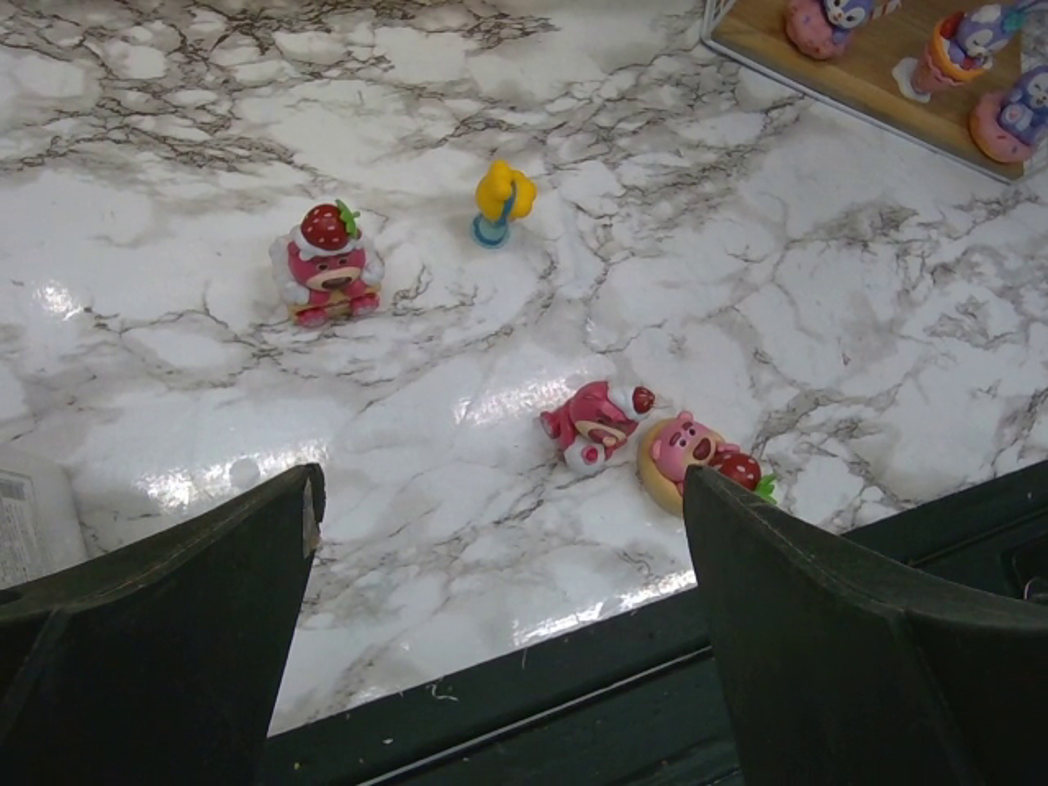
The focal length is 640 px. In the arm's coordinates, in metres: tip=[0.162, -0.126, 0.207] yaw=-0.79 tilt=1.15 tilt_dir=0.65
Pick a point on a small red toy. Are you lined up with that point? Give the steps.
Small red toy: at (598, 418)
Where the gripper would land if it went straight down: (409, 532)
Offset right in the picture: about 0.087 m
Offset up in the picture: about 0.055 m
Picture right, in the arm's axes = (cos(yaw), sin(yaw)) = (cos(-0.79), sin(-0.79)) = (0.704, -0.710)
Picture up, in the arm's axes = (-sin(yaw), cos(yaw)) = (0.710, 0.704)
Move = offset right * picture right + offset up * picture up = 0.087 * (0.704, -0.710) + 0.055 * (0.710, 0.704) = (0.100, -0.023) m
New position = tip + move = (0.162, -0.126) + (0.100, -0.023) = (0.262, -0.149) m
Distance to move = sqrt(0.100^2 + (-0.023)^2) = 0.103 m
Lined up (within 0.02 m)? 0.103 >= 0.02, so no
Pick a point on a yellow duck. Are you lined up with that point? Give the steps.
Yellow duck: at (496, 187)
Where the gripper would land if it went straight down: (409, 532)
Offset right in the picture: about 0.031 m
Offset up in the picture: about 0.175 m
Picture right, in the arm's axes = (cos(yaw), sin(yaw)) = (cos(-0.79), sin(-0.79)) = (0.704, -0.710)
Picture up, in the arm's axes = (-sin(yaw), cos(yaw)) = (0.710, 0.704)
Move = offset right * picture right + offset up * picture up = 0.031 * (0.704, -0.710) + 0.175 * (0.710, 0.704) = (0.146, 0.101) m
New position = tip + move = (0.162, -0.126) + (0.146, 0.101) = (0.308, -0.025) m
Distance to move = sqrt(0.146^2 + 0.101^2) = 0.178 m
Lined up (within 0.02 m)? 0.178 >= 0.02, so no
